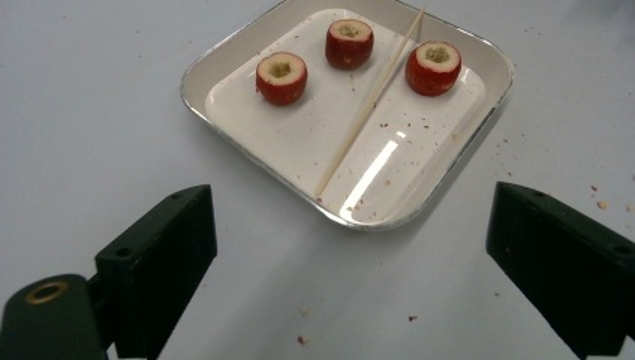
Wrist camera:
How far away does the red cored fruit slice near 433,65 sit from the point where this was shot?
Around 18.1 centimetres.
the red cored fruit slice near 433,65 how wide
Around 2.9 centimetres.
